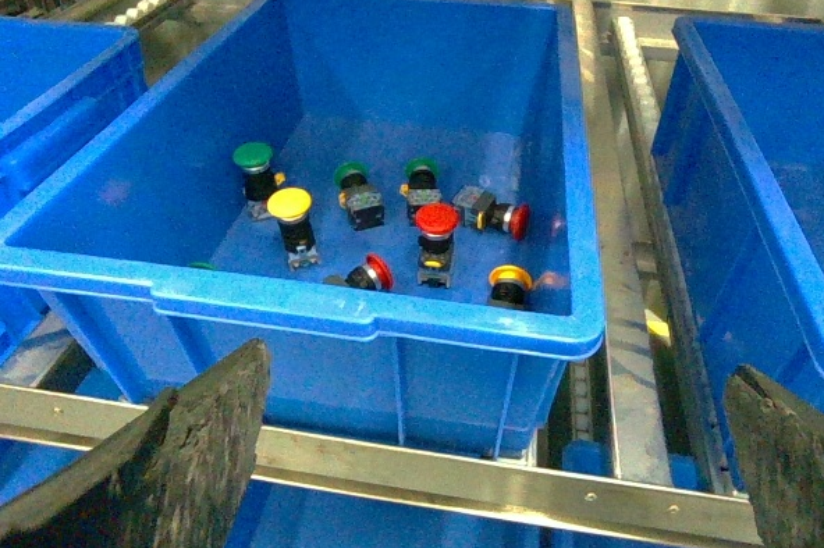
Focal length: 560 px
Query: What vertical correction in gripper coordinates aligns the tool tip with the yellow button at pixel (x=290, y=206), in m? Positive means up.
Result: -0.154
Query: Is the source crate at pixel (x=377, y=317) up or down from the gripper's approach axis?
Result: down
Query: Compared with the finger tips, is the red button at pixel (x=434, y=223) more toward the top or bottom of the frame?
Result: top
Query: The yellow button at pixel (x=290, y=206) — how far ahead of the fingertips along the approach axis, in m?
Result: 0.382
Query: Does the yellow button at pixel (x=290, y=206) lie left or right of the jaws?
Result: left
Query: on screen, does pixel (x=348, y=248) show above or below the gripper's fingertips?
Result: above
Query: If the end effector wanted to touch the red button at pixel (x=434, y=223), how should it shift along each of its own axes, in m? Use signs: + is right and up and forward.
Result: [-0.017, -0.167, 0.374]
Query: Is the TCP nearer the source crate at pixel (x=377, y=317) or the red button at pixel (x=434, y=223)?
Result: source crate
